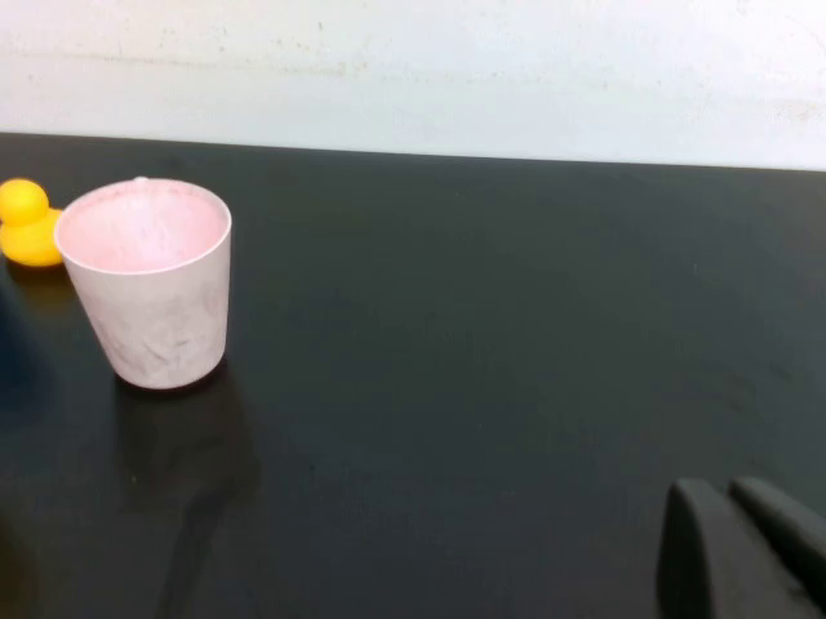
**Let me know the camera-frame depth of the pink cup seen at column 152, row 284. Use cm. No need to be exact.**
37 cm

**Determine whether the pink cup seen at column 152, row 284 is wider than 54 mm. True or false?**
true

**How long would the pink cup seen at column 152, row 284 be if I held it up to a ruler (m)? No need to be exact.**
0.11 m

